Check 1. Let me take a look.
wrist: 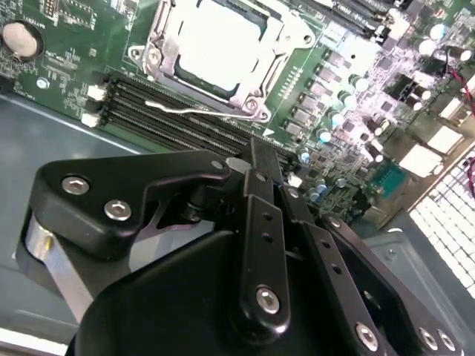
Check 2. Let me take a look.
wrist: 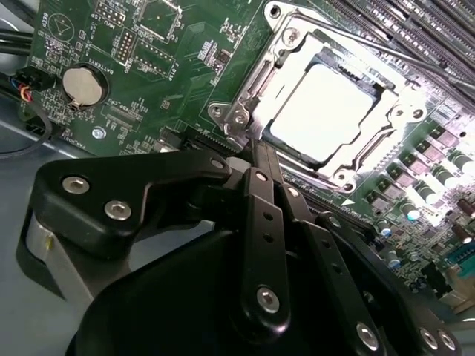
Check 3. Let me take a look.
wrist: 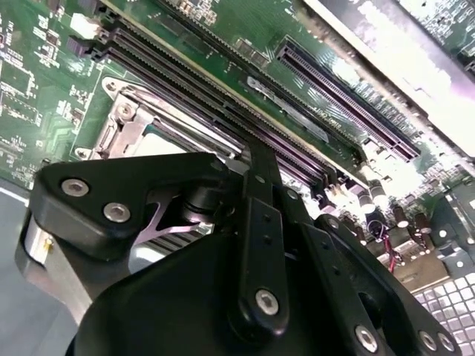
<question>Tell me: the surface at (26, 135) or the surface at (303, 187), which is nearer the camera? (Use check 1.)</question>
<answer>the surface at (26, 135)</answer>
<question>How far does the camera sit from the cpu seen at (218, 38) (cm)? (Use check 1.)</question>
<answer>17.7 centimetres</answer>
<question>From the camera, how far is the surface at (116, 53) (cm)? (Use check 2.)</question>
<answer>14.8 centimetres</answer>
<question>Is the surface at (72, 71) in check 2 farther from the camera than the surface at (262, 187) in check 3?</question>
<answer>yes</answer>
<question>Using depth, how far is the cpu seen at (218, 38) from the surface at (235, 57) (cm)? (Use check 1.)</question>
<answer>1.5 centimetres</answer>
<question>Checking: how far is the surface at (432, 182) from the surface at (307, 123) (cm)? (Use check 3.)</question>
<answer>9.1 centimetres</answer>
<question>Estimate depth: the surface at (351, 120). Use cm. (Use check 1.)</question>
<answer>21.1 centimetres</answer>
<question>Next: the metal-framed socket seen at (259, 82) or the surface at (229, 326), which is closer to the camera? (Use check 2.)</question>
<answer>the surface at (229, 326)</answer>
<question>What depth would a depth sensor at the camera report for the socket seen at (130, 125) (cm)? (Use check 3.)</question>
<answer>16.0 centimetres</answer>
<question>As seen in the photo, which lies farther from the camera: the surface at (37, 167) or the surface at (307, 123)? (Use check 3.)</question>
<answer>the surface at (37, 167)</answer>
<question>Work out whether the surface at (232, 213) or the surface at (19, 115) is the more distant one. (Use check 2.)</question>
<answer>the surface at (19, 115)</answer>
